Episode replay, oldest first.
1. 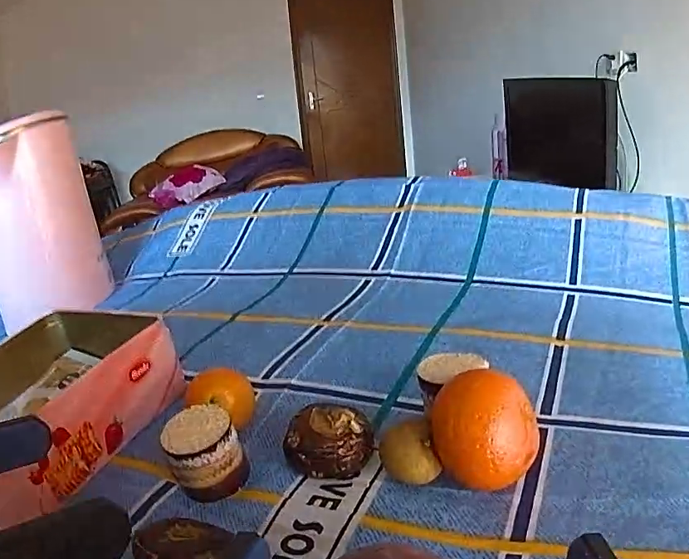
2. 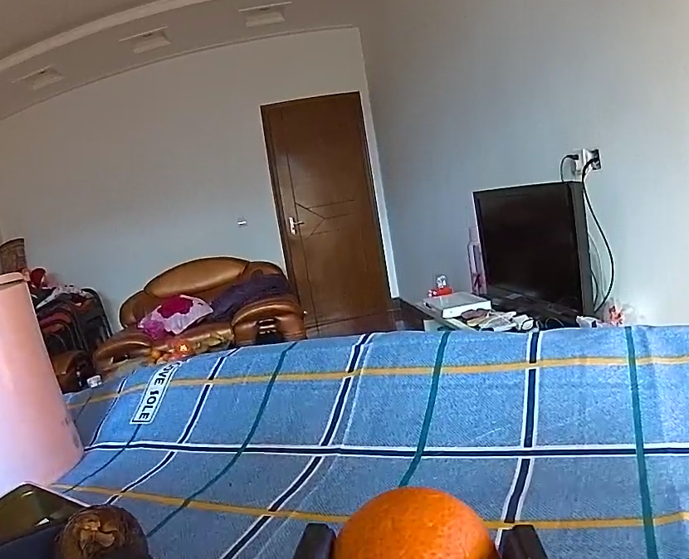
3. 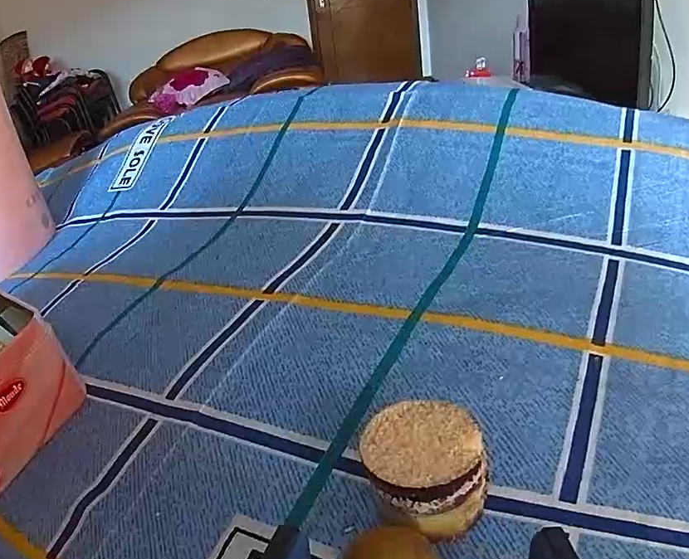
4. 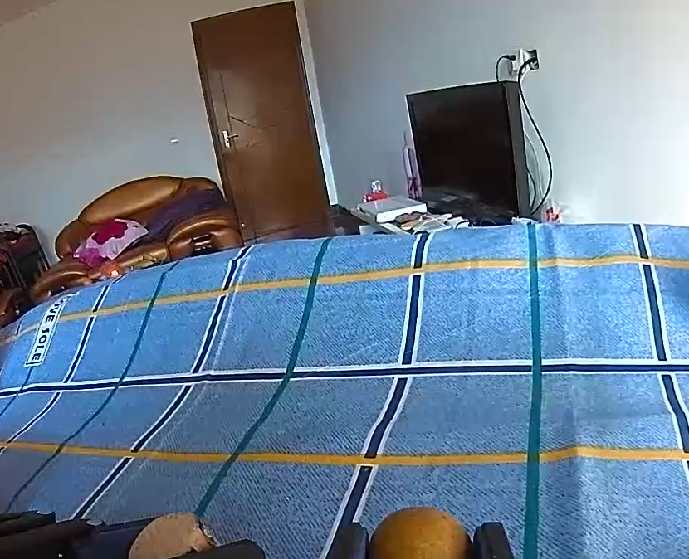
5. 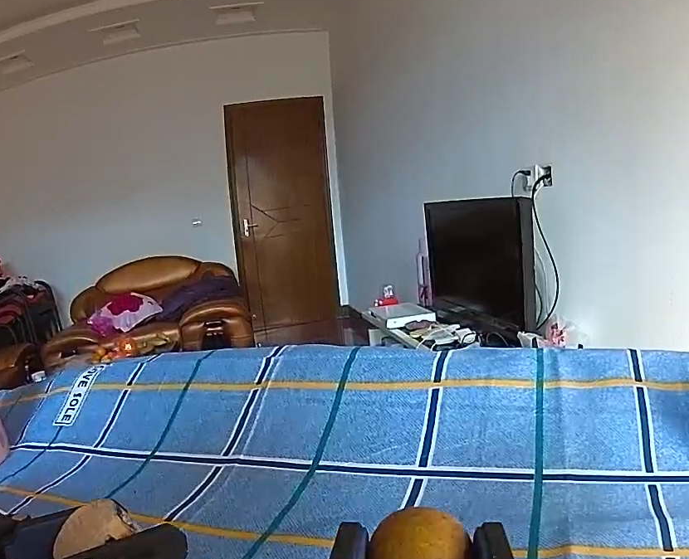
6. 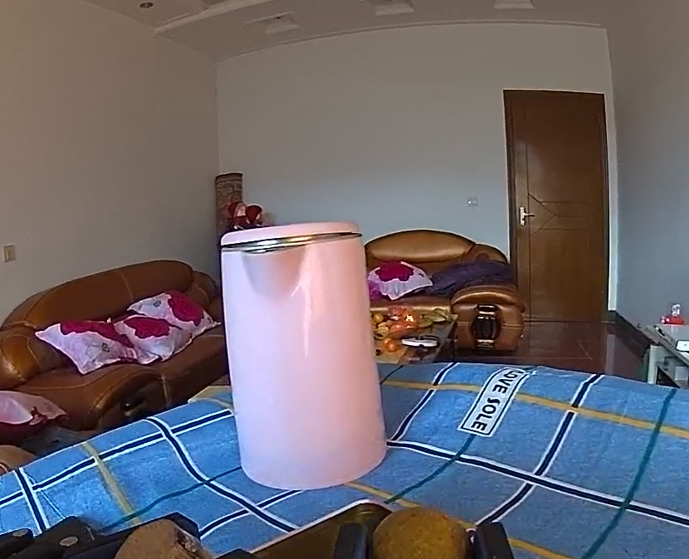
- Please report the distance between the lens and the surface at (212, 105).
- 180.3 inches.
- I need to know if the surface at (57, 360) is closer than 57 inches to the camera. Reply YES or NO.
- NO.
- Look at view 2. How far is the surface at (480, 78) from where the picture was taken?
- 91.4 inches.
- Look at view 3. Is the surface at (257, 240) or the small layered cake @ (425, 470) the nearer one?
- The small layered cake @ (425, 470).
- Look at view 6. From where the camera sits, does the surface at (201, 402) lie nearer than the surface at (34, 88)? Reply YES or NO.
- YES.
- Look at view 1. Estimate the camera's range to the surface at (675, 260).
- 13.1 inches.
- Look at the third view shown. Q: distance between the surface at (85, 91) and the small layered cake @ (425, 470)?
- 165.9 inches.
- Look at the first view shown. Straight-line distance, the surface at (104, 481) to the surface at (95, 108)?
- 178.2 inches.
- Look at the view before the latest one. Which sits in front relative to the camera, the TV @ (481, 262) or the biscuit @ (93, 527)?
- The biscuit.
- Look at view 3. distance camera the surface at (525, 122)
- 11.7 inches.
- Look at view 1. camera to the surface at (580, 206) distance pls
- 15.3 inches.
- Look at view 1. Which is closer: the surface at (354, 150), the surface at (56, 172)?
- The surface at (56, 172).
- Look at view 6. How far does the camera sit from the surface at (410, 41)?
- 164.2 inches.
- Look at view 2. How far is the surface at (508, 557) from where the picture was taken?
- 3.6 inches.
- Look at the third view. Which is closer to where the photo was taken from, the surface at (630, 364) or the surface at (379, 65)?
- The surface at (630, 364).
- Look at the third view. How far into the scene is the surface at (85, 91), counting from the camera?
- 135.3 inches.
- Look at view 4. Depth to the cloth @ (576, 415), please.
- 9.1 inches.
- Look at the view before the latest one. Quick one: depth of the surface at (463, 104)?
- 85.5 inches.
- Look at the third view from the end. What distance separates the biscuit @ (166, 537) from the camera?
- 6.4 inches.
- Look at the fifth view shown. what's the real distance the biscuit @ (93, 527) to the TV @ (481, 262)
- 68.3 inches.
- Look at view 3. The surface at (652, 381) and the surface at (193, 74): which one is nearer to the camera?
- The surface at (652, 381).
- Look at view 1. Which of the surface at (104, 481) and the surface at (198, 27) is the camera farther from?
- The surface at (198, 27).
